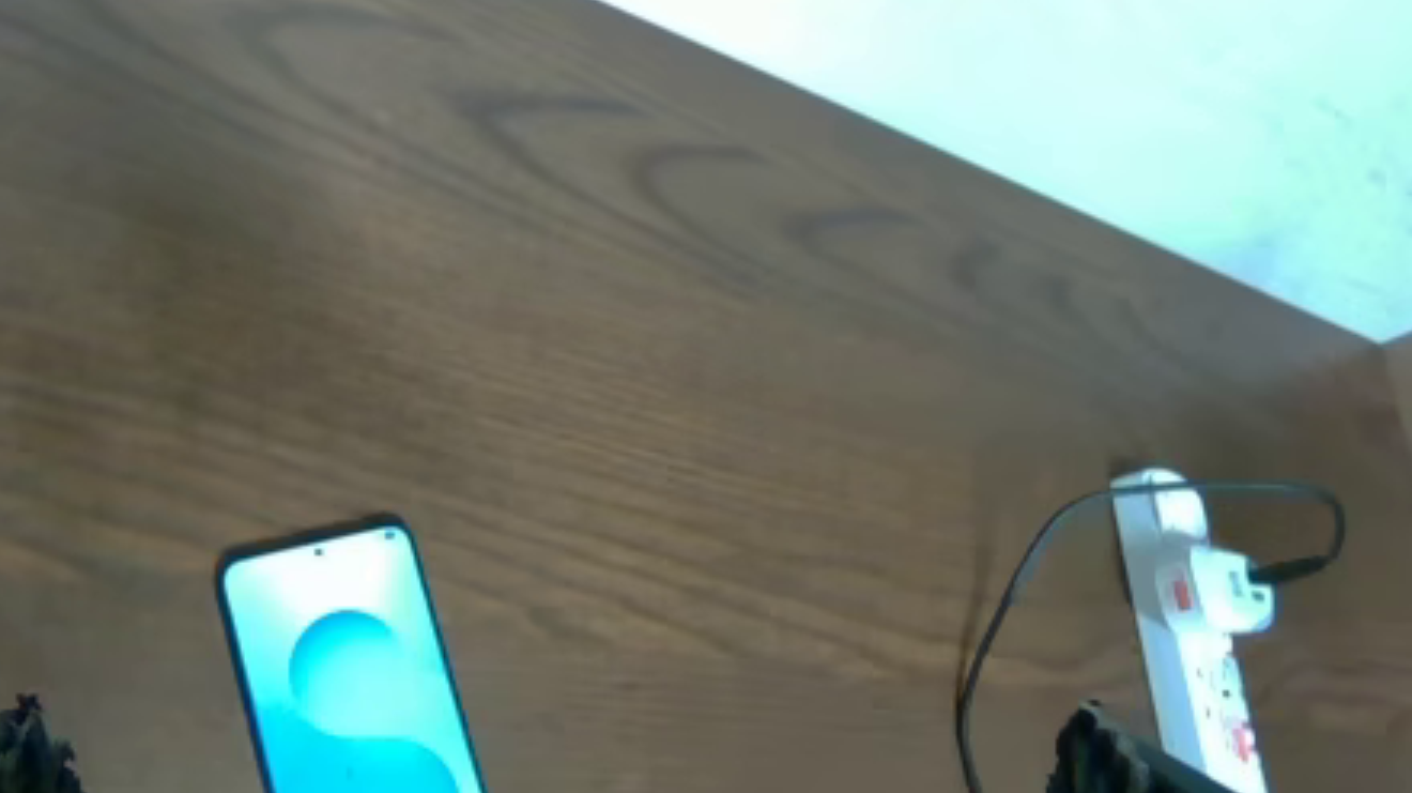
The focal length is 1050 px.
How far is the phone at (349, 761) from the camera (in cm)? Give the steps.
Actual span ≈ 7.4 cm
Edges: (263, 783), (465, 732)
Span in the image = sqrt((465 - 263)^2 + (783 - 732)^2) = 208 px
Depth = focal length * actual span / span in the image = 1050 * 7.4 / 208 = 37.4 cm
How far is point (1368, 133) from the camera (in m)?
0.676
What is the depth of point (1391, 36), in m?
0.599
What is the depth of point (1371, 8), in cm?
57.8
